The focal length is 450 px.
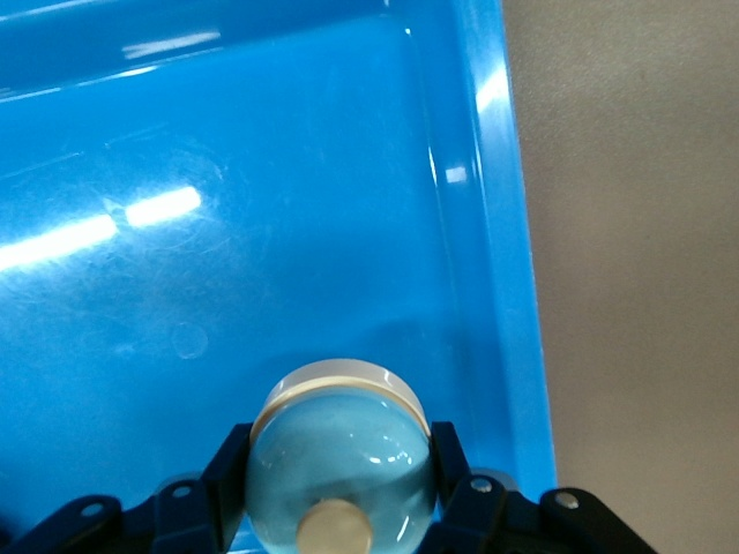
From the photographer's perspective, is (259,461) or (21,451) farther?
(21,451)

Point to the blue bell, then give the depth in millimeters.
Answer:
[341, 459], 121 millimeters

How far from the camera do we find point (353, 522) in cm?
11.4

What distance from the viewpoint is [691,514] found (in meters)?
0.21

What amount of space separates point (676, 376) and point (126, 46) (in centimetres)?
25.5

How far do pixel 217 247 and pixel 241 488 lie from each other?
3.65 inches

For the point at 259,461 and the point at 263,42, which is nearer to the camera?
the point at 259,461

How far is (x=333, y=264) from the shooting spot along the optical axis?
182 millimetres

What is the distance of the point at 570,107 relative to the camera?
170 millimetres

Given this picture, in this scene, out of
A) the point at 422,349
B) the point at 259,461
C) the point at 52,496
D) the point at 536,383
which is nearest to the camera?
the point at 259,461

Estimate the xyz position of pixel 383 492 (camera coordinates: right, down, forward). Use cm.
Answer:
(0.3, 5.8, 12.1)

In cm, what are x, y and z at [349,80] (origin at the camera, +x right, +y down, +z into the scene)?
(-0.9, -7.5, 16.7)

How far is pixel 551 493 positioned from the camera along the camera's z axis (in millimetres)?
107

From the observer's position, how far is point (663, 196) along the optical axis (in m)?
0.18

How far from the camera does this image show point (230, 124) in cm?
17.2

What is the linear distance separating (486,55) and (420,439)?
0.12 meters

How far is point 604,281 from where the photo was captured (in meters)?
0.18

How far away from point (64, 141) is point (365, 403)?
0.16m
